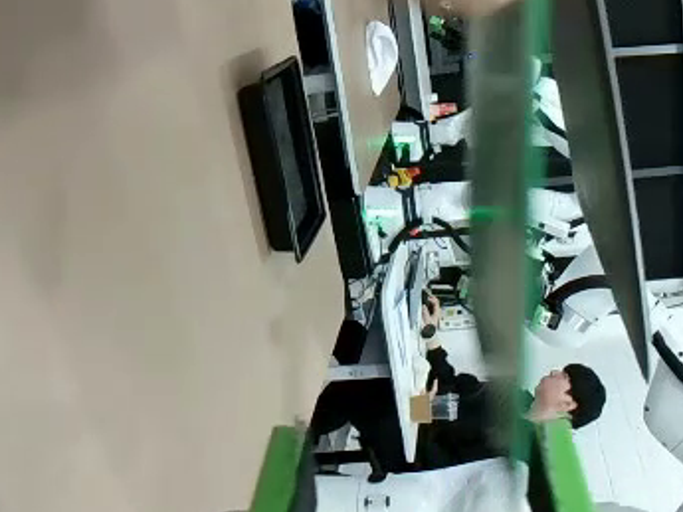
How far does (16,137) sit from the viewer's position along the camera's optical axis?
32.3 cm

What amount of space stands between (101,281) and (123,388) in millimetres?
63

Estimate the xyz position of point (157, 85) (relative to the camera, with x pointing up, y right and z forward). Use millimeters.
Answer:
(117, -130, 481)

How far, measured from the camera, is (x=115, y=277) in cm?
40.8

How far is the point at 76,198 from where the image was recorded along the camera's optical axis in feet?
1.23

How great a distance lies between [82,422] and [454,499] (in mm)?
663

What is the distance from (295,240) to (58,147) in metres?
0.36

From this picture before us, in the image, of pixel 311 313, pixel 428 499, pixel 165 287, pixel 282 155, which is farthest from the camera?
pixel 428 499

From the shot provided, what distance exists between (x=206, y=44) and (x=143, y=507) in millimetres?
367

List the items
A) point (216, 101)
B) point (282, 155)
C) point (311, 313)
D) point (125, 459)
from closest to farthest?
point (125, 459) → point (216, 101) → point (282, 155) → point (311, 313)

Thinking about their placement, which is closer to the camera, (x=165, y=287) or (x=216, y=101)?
(x=165, y=287)

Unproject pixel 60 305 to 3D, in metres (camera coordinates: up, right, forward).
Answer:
(-0.025, -0.145, 0.349)

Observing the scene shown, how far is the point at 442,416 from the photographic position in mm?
2440

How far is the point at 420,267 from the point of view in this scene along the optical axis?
271.7 cm

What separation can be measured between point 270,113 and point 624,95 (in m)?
4.32

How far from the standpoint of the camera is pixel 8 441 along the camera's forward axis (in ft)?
0.96

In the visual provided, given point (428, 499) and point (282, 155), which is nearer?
point (282, 155)

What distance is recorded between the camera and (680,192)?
4.61 metres

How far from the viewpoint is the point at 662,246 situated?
4.83 metres

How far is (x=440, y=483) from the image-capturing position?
92.1cm

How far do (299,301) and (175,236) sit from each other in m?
0.30

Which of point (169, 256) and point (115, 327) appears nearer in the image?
point (115, 327)

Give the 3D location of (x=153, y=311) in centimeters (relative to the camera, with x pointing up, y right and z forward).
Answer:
(-3.5, -12.2, 45.2)
